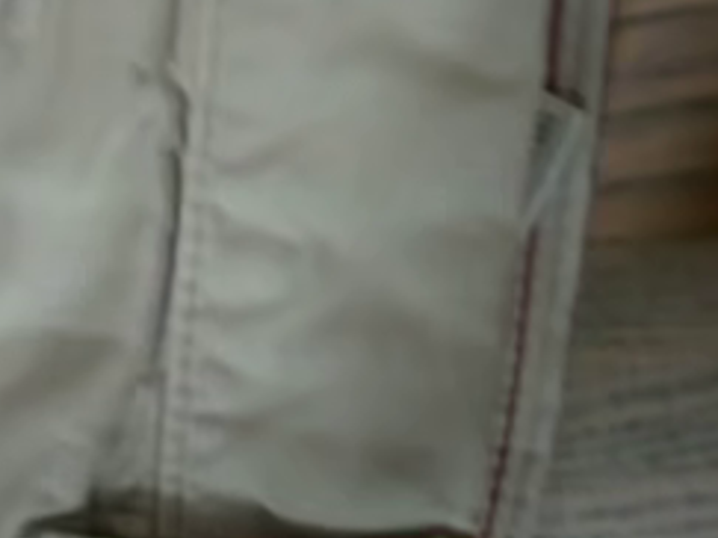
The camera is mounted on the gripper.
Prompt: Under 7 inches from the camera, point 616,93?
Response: yes

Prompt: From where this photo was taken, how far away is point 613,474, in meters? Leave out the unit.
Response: 0.156

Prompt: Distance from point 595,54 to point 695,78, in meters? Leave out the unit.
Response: 0.014

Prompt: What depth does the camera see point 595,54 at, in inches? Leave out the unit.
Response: 5.3

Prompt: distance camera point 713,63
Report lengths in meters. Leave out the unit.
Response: 0.136

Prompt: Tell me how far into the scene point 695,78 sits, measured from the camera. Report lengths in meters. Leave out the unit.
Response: 0.137

